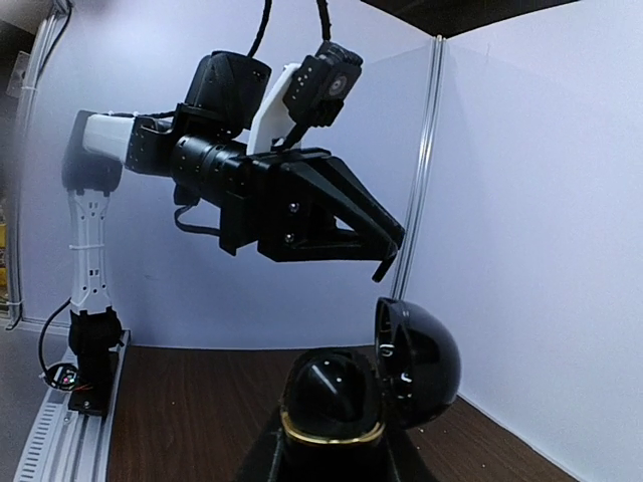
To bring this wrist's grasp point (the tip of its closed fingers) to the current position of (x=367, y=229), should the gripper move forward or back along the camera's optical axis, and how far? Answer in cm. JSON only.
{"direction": "forward", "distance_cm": 11.5}

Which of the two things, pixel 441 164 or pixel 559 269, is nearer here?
pixel 559 269

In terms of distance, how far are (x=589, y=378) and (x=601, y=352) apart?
52mm

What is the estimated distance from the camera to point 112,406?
0.437 metres

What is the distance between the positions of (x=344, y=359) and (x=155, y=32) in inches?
31.26

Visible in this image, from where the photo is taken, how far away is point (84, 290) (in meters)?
0.436

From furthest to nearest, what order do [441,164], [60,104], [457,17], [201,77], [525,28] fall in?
[457,17], [441,164], [525,28], [60,104], [201,77]

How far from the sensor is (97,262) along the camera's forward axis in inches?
17.87

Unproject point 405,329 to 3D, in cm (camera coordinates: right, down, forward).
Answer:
(2.1, 2.4, 8.6)

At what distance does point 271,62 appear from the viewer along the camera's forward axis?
0.710m

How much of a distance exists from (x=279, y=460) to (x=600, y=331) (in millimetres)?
634

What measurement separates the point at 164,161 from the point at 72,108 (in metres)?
0.516

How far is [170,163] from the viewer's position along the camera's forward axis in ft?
0.913

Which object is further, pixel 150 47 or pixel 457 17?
pixel 457 17

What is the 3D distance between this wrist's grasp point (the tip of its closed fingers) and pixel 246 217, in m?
0.148

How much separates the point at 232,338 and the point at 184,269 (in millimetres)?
215

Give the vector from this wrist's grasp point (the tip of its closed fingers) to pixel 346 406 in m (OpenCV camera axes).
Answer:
(0.002, -0.021, -0.029)

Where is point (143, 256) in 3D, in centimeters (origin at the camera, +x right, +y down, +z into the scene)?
(-40.4, 3.9, 67.8)

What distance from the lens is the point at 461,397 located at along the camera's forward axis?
27.08 inches

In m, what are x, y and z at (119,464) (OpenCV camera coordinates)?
(-0.280, 0.304, 0.330)

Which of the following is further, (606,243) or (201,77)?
(606,243)

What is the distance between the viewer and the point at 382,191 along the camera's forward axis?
903 millimetres

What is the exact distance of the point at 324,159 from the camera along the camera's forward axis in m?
0.236

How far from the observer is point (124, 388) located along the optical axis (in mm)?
495

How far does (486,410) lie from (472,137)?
0.649 m

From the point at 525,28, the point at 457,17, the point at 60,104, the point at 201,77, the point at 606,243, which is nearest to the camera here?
the point at 201,77

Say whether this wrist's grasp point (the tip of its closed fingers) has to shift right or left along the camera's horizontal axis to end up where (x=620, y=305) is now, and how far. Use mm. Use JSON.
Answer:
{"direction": "right", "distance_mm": 499}
